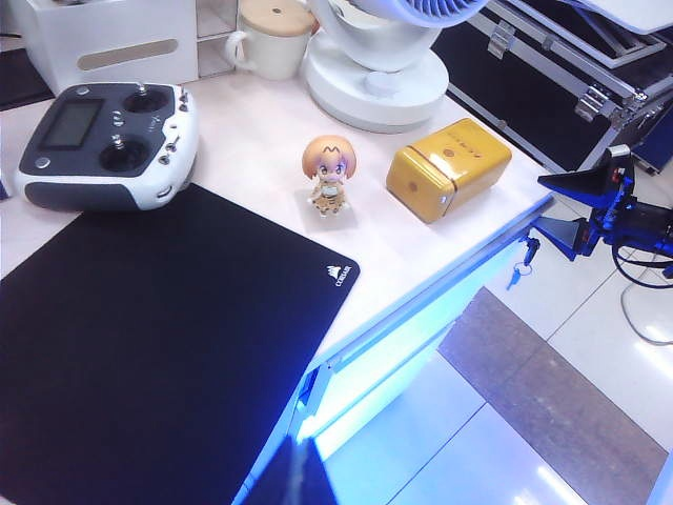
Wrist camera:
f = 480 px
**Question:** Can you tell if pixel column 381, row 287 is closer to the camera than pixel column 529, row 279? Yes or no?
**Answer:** Yes

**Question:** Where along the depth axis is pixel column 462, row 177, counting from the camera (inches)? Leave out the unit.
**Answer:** 21.3

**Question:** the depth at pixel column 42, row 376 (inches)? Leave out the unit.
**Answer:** 14.7

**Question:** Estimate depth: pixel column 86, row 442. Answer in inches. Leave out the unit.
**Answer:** 13.8

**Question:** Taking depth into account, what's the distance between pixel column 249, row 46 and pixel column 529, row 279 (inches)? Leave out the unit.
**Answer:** 48.0

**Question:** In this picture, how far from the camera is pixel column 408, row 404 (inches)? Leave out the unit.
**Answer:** 47.9

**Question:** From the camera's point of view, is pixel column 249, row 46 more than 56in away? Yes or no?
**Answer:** No

